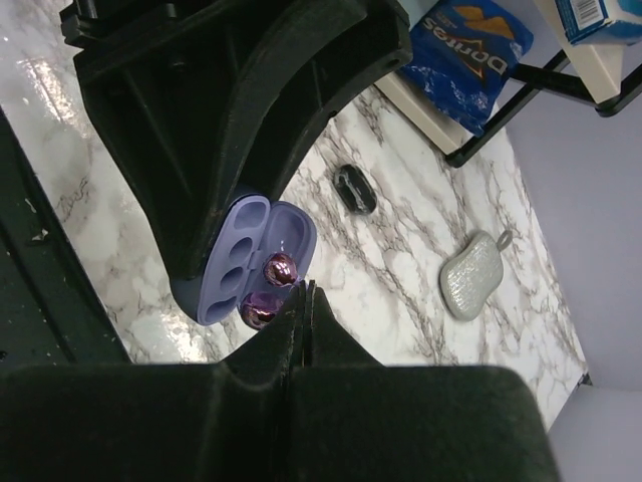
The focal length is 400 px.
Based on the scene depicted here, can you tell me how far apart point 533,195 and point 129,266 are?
69.7cm

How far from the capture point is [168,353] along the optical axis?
13.52 inches

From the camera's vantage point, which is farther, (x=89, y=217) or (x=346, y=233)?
(x=346, y=233)

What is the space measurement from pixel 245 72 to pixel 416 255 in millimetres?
460

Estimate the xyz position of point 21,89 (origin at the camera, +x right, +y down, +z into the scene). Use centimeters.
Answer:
(-23.8, -12.1, 30.7)

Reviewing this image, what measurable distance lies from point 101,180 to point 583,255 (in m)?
0.769

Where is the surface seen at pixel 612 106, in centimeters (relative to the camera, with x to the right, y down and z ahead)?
(31.4, -14.8, 42.3)

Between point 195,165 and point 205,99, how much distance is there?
2.2 centimetres

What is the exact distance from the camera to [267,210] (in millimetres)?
165

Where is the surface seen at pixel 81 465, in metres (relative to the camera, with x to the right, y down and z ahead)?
(-0.018, 0.017, 0.029)

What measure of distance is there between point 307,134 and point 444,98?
406mm

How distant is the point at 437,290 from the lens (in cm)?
55.3

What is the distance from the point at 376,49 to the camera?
14.3 cm

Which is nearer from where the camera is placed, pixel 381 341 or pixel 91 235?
pixel 91 235

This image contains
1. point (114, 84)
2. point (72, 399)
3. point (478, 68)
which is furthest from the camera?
point (478, 68)

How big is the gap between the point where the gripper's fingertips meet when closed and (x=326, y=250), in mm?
305

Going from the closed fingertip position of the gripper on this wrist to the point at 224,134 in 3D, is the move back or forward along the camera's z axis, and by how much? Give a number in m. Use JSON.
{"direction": "back", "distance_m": 0.028}

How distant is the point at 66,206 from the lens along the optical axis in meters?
0.314

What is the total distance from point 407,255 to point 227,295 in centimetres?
39.0

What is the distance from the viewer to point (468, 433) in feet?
0.099

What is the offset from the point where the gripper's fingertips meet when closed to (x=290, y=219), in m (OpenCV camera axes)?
(-0.008, -0.030, 0.020)

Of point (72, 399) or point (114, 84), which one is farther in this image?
point (114, 84)

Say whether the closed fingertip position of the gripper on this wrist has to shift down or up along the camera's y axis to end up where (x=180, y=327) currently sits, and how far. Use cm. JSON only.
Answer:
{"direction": "down", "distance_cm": 5.6}

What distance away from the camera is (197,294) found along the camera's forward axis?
159 mm

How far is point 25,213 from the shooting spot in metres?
0.300

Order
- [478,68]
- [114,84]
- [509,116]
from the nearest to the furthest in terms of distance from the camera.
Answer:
[114,84], [478,68], [509,116]

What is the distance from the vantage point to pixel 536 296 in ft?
2.308
